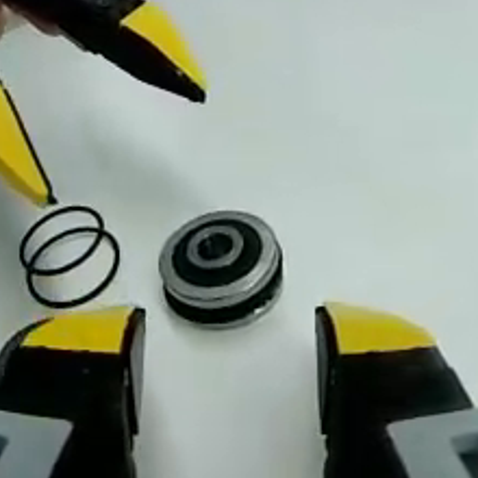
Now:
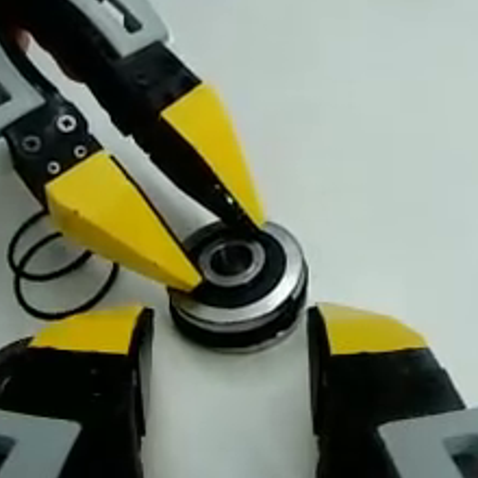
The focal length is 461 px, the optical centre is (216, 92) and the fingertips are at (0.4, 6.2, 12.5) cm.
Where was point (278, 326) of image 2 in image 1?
[257, 302]
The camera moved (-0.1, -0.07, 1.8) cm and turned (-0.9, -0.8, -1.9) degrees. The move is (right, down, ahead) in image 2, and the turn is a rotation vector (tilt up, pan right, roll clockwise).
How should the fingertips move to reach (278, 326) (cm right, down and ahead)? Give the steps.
Same point in image 1: (257, 302)
Lens distortion: too large to triangulate
Depth by eye: about 11.9 cm
Right of the camera: about 1.8 cm
Down from the camera: about 6.7 cm
Offset = (right, down, depth) - fingertips = (1.8, 6.7, 11.9) - (0.4, 6.2, 12.5) = (1.4, 0.5, -0.6) cm
Between the fingers? yes
